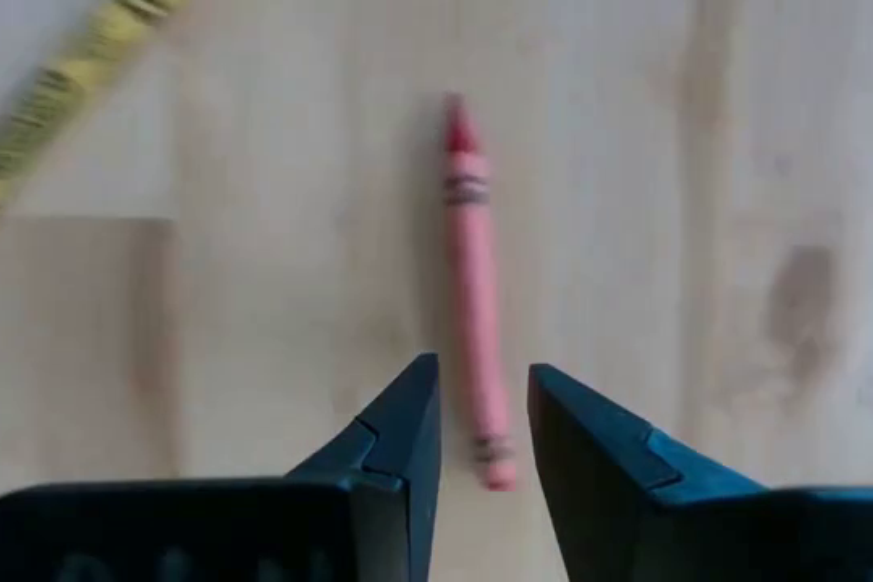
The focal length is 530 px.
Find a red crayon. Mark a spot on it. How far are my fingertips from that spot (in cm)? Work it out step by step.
Where the fingertips would meet: at (499, 381), depth ≈ 10.9 cm
Red crayon: at (476, 291), depth ≈ 12.7 cm
Forward = object depth - fingertip depth = 12.7 - 10.9 = 1.8 cm
Right of the fingertips ≈ -0.4 cm
Down from the fingertips ≈ -1.9 cm
Distance = sqrt(forward^2 + right^2 + down^2) = sqrt(1.8^2 + (-0.4)^2 + (-1.9)^2) = 2.6 cm
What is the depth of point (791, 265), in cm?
13.0
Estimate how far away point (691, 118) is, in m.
0.125
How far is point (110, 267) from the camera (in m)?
0.125
